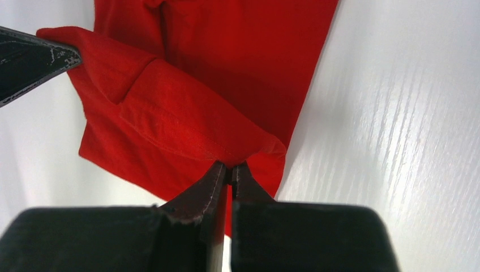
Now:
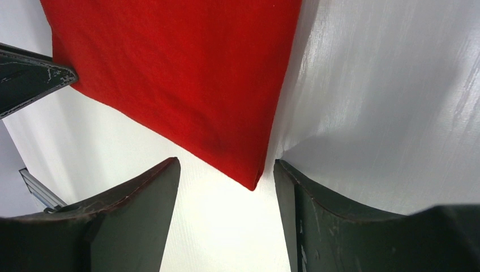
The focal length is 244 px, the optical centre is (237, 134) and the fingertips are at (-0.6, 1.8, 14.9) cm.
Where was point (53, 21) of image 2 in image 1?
[89, 115]
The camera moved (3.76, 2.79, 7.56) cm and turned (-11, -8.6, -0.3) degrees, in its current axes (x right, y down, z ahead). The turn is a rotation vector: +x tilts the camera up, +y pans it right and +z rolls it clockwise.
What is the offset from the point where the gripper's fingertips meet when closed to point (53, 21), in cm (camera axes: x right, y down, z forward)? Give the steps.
In image 1: (89, 115)
Lens distortion: small
Corrected for the turn = (89, 115) rotated by (11, 8.6, 0.3) degrees = (132, 69)
Disparity in x = 132 - 53 = 79 px
Pixels from centre = 132 - 237 = -105 px
Depth = (focal length * move right - pixels from centre * move ahead) / disparity = (244 * 3.76 - (-105) * 7.56) / 79 = (917.44 - (-793.8)) / 79 = 1711.24 / 79 = 21.7 cm
Right of the camera: about -16.7 cm
Down from the camera: about -10.1 cm
From the fingertips = (right, down, depth) - fingertips = (-16.7, -10.1, 21.7) - (-0.6, 1.8, 14.9) = (-16.1, -11.9, 6.8) cm
If I closed now, would that point be between the fingertips? no
